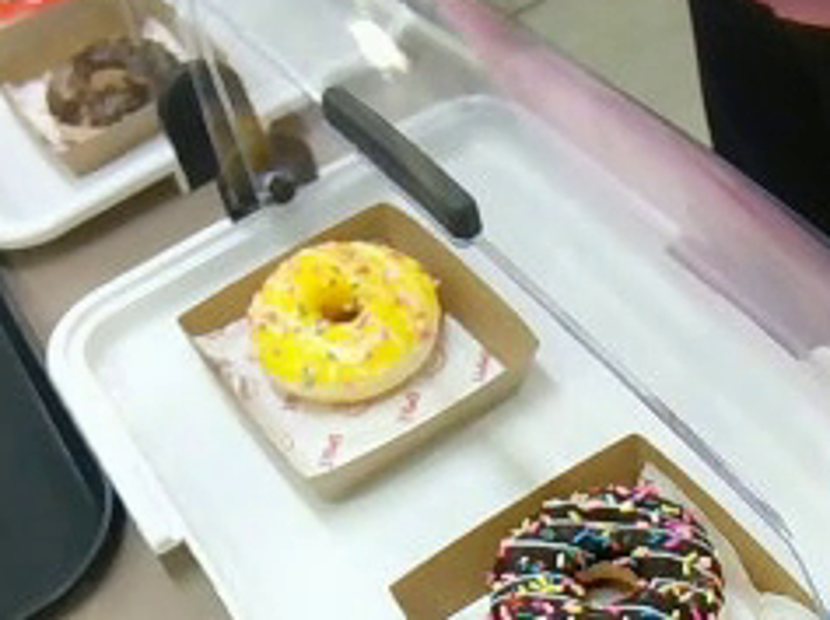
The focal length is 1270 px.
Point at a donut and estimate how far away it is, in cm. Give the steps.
Position in the image: (611, 576)
Opposite edges: (492, 593), (723, 593)
Size in the image = 723 - 492 = 231 px
Physical size: about 9.0 cm
Depth = focal length * physical size / size in the image = 1270 * 9.0 / 231 = 49.5 cm
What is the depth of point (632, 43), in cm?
214.2
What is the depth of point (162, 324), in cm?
67.6
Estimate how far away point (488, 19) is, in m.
0.51
